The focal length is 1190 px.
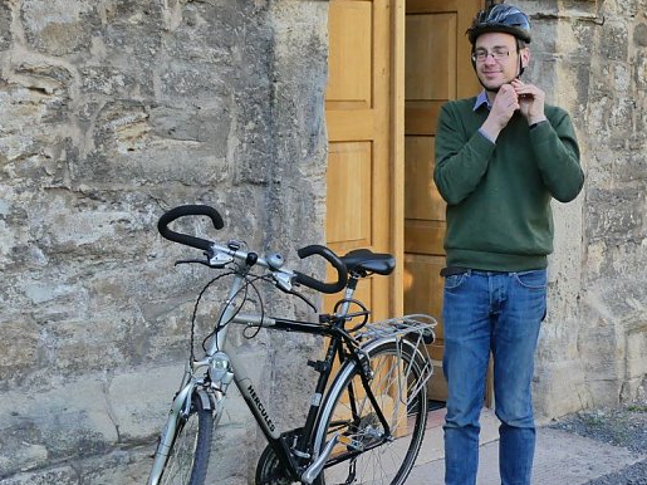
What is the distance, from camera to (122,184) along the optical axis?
164 inches

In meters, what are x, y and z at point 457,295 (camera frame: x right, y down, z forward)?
(0.46, 0.18, 4.07)

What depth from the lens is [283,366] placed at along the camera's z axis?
462 cm

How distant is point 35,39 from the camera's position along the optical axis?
3889 millimetres

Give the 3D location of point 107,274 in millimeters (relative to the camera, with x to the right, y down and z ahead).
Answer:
(-750, 111, 4151)

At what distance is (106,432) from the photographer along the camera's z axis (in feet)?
13.4

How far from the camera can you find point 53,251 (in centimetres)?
399

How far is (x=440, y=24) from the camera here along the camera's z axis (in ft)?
19.8

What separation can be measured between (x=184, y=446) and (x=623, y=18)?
387 cm

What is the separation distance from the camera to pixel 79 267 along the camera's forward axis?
4.07 metres

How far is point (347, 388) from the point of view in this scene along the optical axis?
4.22 meters

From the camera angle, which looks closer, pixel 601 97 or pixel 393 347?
pixel 393 347

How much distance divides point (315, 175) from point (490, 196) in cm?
88

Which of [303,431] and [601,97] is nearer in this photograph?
[303,431]

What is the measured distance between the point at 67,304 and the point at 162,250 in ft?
1.42

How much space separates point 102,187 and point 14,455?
3.10ft

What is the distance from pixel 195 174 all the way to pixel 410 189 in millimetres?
1943

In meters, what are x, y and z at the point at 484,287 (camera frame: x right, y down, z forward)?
(0.54, 0.15, 4.02)

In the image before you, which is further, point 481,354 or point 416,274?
point 416,274

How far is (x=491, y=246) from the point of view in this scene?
13.1 ft

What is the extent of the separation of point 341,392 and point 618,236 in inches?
109
